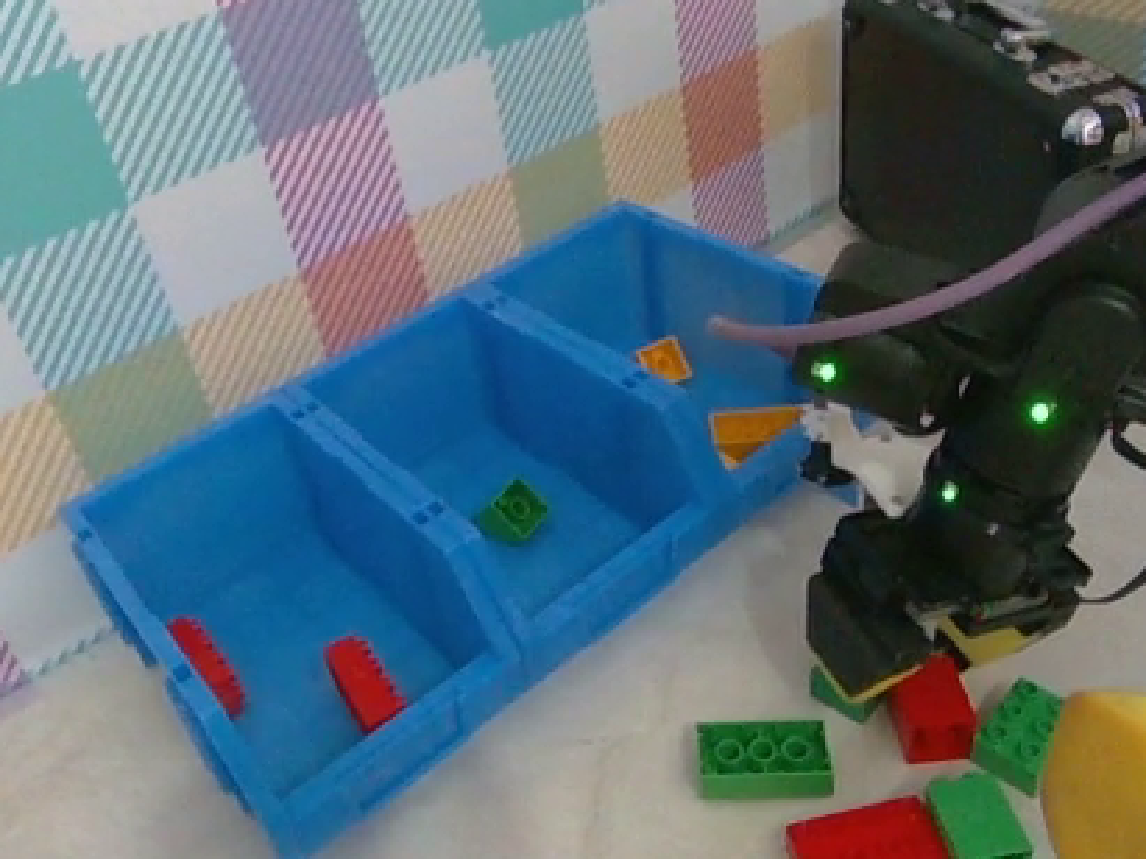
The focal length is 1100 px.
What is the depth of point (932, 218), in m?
0.799
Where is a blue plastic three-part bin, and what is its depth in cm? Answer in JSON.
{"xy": [313, 520], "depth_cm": 72.9}
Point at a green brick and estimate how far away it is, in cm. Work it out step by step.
Pixel: (754, 759)
Edges: (701, 762), (829, 757)
Size in pixels = √((829 - 701)² + (762 - 757)²) = 128 px
Actual size ≈ 6.2 cm
Depth = focal length × actual size / size in pixels = 1100 × 6.2 / 128 = 53.3 cm
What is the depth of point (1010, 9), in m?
0.726
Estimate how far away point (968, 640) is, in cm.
54.2
